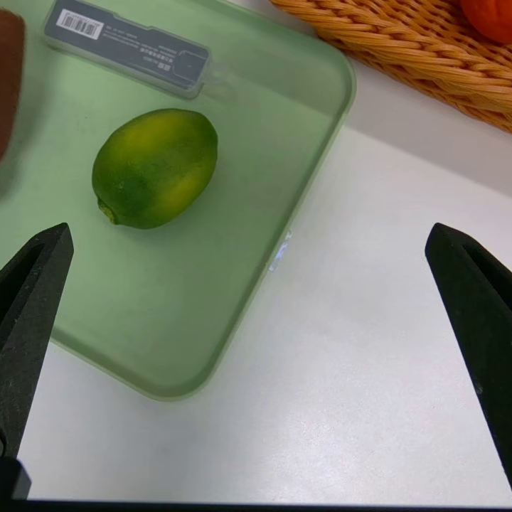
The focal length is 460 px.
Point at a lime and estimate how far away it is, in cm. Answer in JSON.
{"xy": [155, 164], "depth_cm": 27.0}
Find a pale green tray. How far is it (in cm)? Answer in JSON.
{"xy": [161, 285], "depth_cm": 32.1}
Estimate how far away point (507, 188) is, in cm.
31.0
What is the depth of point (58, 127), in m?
0.342
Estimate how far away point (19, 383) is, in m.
0.086
